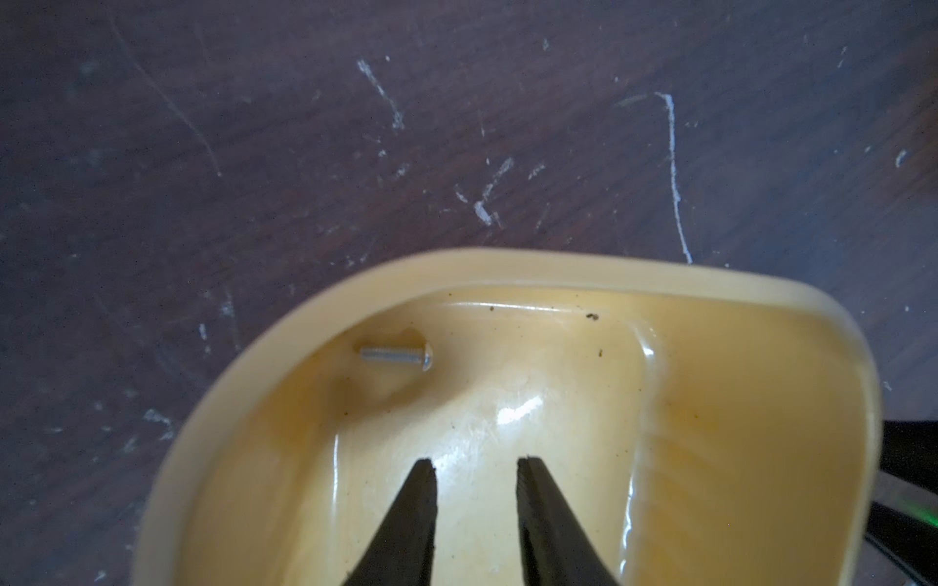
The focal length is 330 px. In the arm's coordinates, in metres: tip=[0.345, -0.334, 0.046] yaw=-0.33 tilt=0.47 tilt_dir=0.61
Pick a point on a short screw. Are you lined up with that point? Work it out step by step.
Short screw: at (373, 352)
Going straight down, the gripper lands at: (451, 429)
Error right in the image ≈ -0.027 m
Error up in the image ≈ 0.029 m
Image right, in the arm's axes = (cos(yaw), sin(yaw)) = (cos(-0.33), sin(-0.33)) = (0.946, -0.324)
Image up, in the arm's axes = (-sin(yaw), cos(yaw)) = (0.324, 0.946)
Move = error right * image right + error up * image up = -0.027 * (0.946, -0.324) + 0.029 * (0.324, 0.946) = (-0.016, 0.036) m
Target = tip + move = (0.345, -0.334) + (-0.016, 0.036) = (0.329, -0.298) m
Distance to move = sqrt((-0.016)^2 + 0.036^2) = 0.039 m
Lined up (within 0.02 m)? 0.039 >= 0.02, so no
